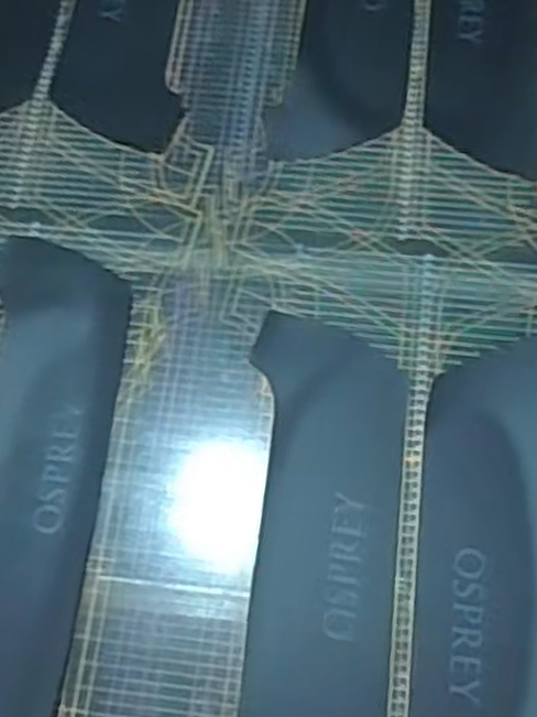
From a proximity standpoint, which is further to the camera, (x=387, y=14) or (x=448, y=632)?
(x=387, y=14)

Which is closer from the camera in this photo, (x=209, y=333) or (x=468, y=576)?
(x=468, y=576)

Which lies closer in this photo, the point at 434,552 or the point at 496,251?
the point at 434,552

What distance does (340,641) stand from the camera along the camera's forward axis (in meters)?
0.694

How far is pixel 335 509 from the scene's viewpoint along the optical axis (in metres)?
0.739

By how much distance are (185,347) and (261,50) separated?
1.200ft

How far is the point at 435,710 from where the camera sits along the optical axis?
2.199 feet

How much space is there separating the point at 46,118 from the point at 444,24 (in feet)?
1.460

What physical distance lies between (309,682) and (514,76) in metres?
0.665

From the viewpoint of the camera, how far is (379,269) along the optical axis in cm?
85.5

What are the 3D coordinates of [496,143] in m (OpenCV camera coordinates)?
(0.235, -0.219, 0.915)

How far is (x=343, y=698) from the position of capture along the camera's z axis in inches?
26.62

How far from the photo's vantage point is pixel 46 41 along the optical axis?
0.981m

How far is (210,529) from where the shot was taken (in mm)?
740

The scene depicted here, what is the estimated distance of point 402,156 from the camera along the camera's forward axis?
0.907m

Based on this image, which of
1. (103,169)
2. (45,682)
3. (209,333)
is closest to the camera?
(45,682)

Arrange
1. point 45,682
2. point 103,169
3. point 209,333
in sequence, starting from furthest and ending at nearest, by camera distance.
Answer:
1. point 103,169
2. point 209,333
3. point 45,682

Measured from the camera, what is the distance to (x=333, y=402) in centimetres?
78.5

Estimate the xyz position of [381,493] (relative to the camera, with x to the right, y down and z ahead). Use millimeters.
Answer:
(100, 120, 747)

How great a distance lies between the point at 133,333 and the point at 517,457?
37.4 centimetres

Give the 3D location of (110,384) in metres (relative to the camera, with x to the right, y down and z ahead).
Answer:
(-0.149, 0.026, 0.798)

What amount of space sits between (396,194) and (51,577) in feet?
1.662

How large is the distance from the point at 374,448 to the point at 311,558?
116mm
